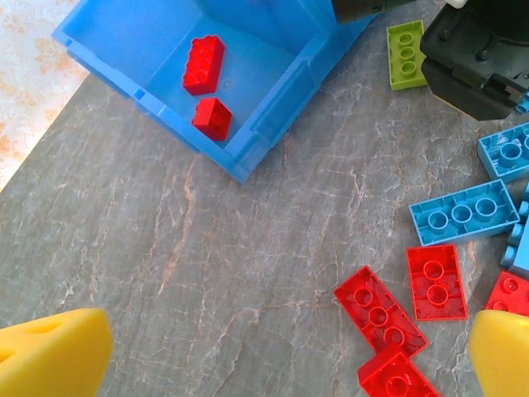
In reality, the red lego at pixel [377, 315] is 31 millimetres wide.
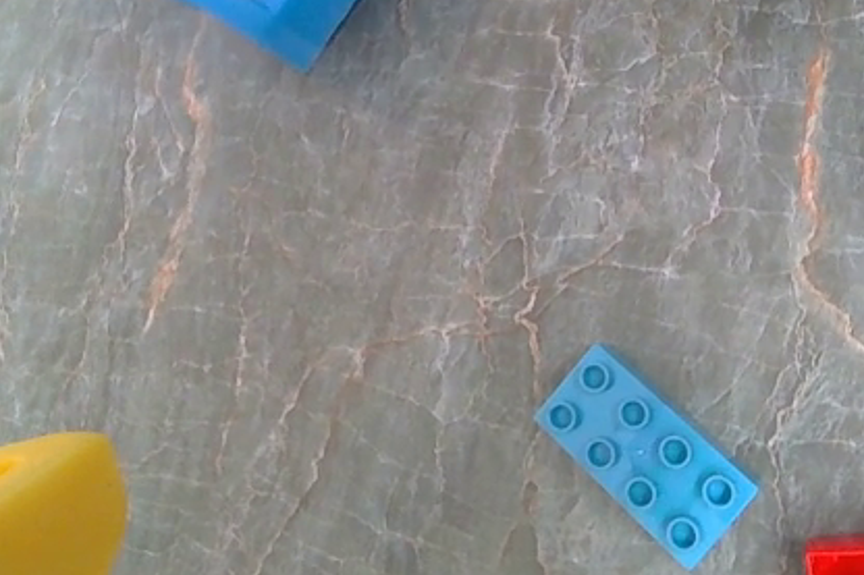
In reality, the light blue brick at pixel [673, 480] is 32 millimetres wide.
